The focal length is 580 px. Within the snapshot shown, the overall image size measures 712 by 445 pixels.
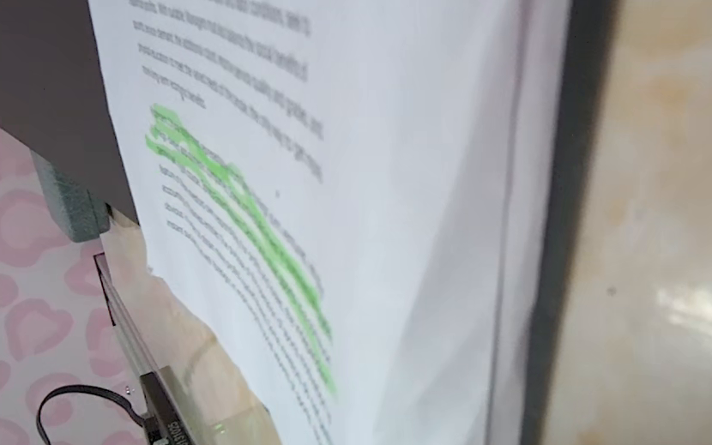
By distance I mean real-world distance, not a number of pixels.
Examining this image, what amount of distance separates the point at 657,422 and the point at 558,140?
0.03 meters

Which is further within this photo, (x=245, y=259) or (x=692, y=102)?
(x=245, y=259)

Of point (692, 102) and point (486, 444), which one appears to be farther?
point (486, 444)

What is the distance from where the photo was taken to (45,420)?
66.1cm

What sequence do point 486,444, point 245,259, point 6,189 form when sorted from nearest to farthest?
1. point 486,444
2. point 245,259
3. point 6,189

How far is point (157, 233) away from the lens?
0.25m

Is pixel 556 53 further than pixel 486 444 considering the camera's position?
No

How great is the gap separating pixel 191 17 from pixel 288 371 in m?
0.08

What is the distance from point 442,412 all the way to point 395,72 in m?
0.04

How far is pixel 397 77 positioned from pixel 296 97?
0.03m

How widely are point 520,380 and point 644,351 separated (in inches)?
0.79

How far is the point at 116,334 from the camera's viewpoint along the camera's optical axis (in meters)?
0.66

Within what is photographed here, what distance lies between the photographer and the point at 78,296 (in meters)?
0.65

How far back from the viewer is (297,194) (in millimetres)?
112

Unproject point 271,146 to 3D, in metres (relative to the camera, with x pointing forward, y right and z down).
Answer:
(0.117, -0.015, -0.013)

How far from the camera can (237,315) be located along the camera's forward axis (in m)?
0.18

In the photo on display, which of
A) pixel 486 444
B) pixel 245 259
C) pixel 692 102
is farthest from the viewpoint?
pixel 245 259

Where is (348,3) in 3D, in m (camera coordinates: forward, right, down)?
(0.077, 0.000, -0.026)

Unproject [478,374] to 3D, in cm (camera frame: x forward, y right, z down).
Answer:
(7.5, 1.7, 1.9)

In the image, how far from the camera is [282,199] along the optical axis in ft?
0.39

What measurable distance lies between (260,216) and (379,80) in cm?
6.9

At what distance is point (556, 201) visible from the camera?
0.06m

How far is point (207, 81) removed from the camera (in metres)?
0.15
